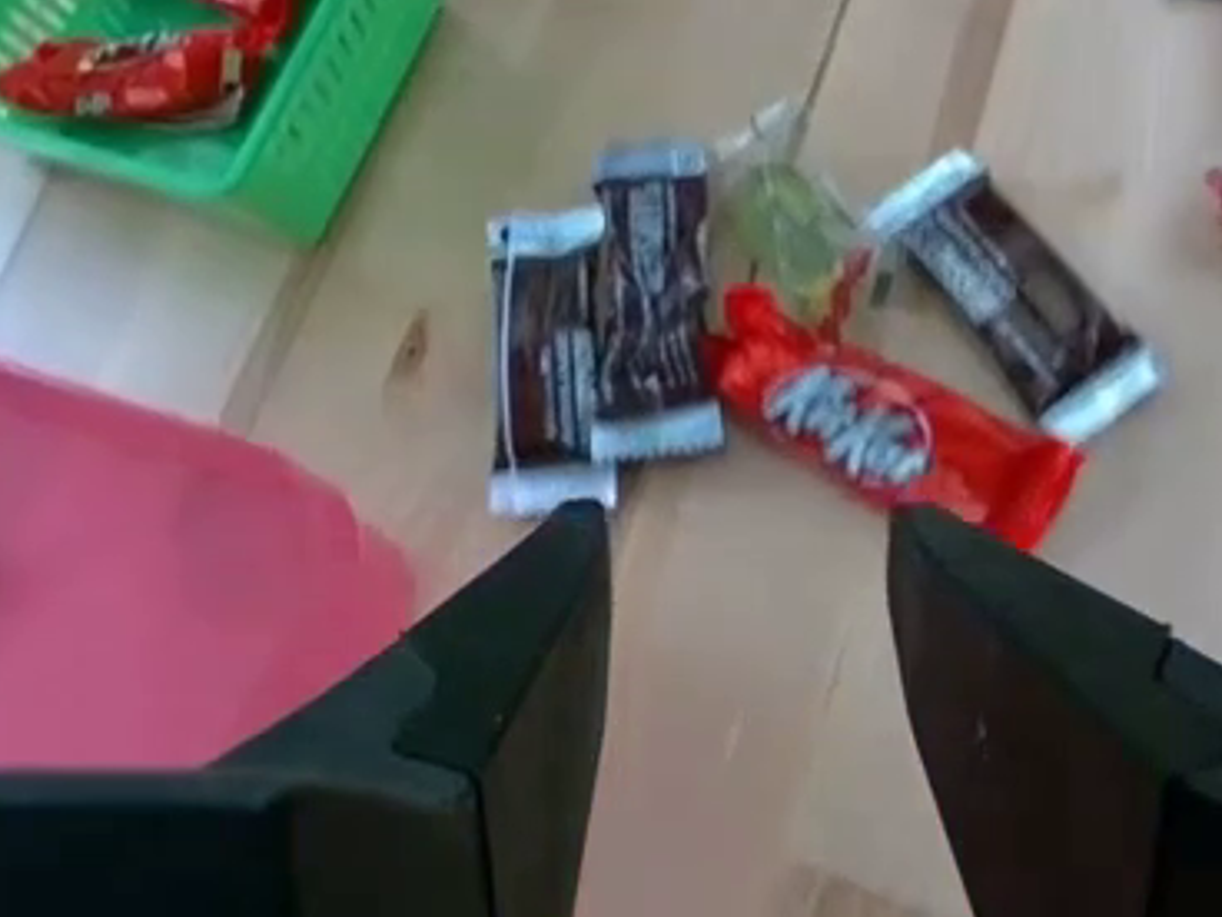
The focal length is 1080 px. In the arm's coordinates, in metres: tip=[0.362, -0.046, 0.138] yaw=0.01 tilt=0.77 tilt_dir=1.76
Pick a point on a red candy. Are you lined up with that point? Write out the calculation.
Red candy: pixel (914, 446)
Where the gripper would land if lowered straight down: (811, 693)
Offset right in the picture: about 0.027 m
Offset up in the picture: about 0.051 m
Picture right, in the arm's axes = (cos(yaw), sin(yaw)) = (cos(0.01), sin(0.01)) = (1.000, 0.010)
Picture up, in the arm's axes = (-sin(yaw), cos(yaw)) = (-0.010, 1.000)
Move = offset right * picture right + offset up * picture up = 0.027 * (1.000, 0.010) + 0.051 * (-0.010, 1.000) = (0.026, 0.051) m
Goal = tip + move = (0.362, -0.046) + (0.026, 0.051) = (0.388, 0.005) m
Distance to move = sqrt(0.026^2 + 0.051^2) = 0.057 m
Lined up (within 0.02 m)? 0.057 >= 0.02, so no
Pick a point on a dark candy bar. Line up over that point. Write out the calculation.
Dark candy bar: pixel (1077, 360)
Where the gripper would land if lowered straight down: (811, 693)
Offset right in the picture: about 0.066 m
Offset up in the picture: about 0.070 m
Picture right, in the arm's axes = (cos(yaw), sin(yaw)) = (cos(0.01), sin(0.01)) = (1.000, 0.010)
Picture up, in the arm's axes = (-sin(yaw), cos(yaw)) = (-0.010, 1.000)
Move = offset right * picture right + offset up * picture up = 0.066 * (1.000, 0.010) + 0.070 * (-0.010, 1.000) = (0.065, 0.071) m
Goal = tip + move = (0.362, -0.046) + (0.065, 0.071) = (0.427, 0.025) m
Distance to move = sqrt(0.065^2 + 0.071^2) = 0.096 m
Lined up before the move (within 0.02 m)? 0.096 >= 0.02, so no
